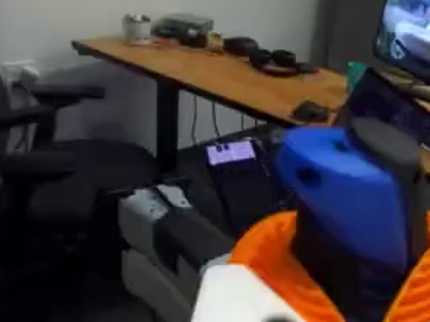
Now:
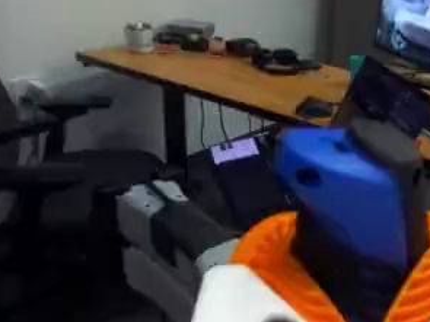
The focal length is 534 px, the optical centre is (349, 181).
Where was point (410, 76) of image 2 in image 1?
[407, 87]
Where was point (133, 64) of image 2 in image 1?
[129, 56]
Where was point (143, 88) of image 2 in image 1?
[138, 81]
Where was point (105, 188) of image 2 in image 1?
[109, 190]
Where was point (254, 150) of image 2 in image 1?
[251, 154]
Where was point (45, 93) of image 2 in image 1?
[38, 80]
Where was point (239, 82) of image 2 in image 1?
[236, 81]
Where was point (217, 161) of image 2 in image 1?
[213, 162]
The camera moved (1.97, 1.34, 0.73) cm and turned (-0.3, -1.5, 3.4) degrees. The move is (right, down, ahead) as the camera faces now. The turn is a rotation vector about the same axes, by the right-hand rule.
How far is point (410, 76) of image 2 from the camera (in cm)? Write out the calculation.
Same point in image 1: (407, 87)
Lens distortion: small
Corrected for the turn = (407, 87) rotated by (0.3, 1.5, -3.4) degrees = (415, 80)
Shift in x = 415 - 410 = 5 px, too small to triangulate
Depth by eye: about 221.6 cm
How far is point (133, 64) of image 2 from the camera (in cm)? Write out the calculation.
Same point in image 1: (129, 56)
Lens distortion: small
Corrected for the turn = (129, 56) rotated by (0.3, 1.5, -3.4) degrees = (138, 67)
Shift in x = 138 - 133 = 5 px, too small to triangulate
Depth by eye: about 205.8 cm
